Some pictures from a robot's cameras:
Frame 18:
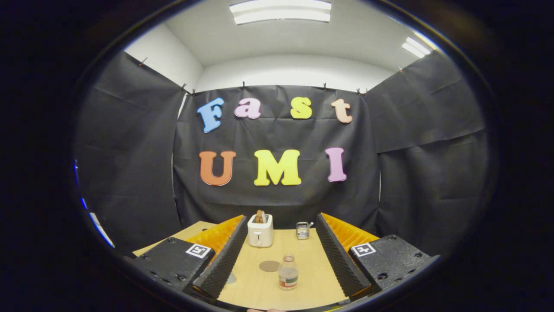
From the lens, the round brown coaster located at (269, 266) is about 45.4 centimeters away.
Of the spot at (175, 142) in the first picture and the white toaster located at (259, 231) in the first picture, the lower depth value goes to the white toaster located at (259, 231) in the first picture.
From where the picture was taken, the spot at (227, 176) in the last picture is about 104.2 centimeters away.
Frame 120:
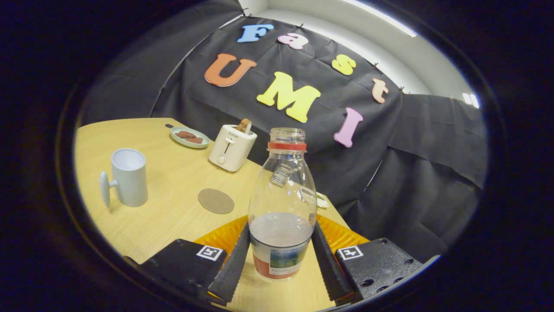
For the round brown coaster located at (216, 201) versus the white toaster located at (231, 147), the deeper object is the white toaster.
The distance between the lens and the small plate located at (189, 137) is 58.5 centimeters.
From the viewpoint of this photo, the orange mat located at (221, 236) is 9.3 centimeters away.
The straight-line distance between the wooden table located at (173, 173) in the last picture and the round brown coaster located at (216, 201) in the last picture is 16.2 centimeters.
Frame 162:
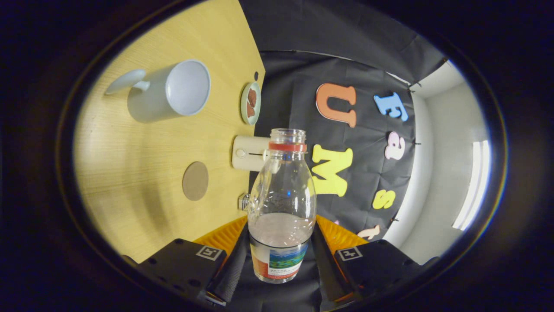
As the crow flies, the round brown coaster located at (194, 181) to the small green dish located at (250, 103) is 42.7 centimeters.
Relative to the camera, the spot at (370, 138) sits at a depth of 85.1 centimeters.
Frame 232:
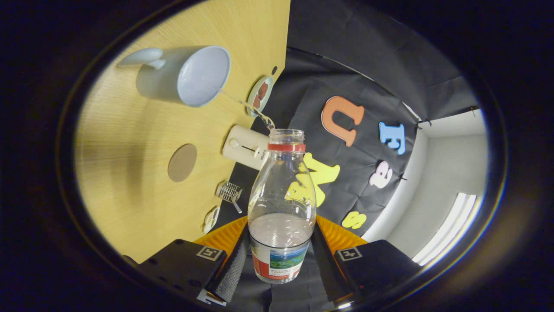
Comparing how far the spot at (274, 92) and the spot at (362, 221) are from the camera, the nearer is the spot at (274, 92).
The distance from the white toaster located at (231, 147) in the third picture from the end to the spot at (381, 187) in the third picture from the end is 104.8 centimeters.
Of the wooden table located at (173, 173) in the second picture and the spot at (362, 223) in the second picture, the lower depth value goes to the wooden table located at (173, 173) in the second picture.
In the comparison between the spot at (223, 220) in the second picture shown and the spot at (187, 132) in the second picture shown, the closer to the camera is the spot at (223, 220) in the second picture shown.
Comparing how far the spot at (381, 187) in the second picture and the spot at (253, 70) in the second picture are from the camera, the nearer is the spot at (253, 70) in the second picture.
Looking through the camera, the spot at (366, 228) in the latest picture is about 109.0 centimeters away.
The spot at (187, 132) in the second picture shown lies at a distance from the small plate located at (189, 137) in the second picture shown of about 7.1 centimeters.
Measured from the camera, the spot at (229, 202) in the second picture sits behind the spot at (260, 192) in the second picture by 24.0 centimeters.
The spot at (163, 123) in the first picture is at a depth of 91.6 centimeters.
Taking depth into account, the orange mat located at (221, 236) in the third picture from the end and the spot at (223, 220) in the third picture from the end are 22.5 centimeters apart.
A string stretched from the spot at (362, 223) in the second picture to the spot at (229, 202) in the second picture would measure 100.3 centimeters.
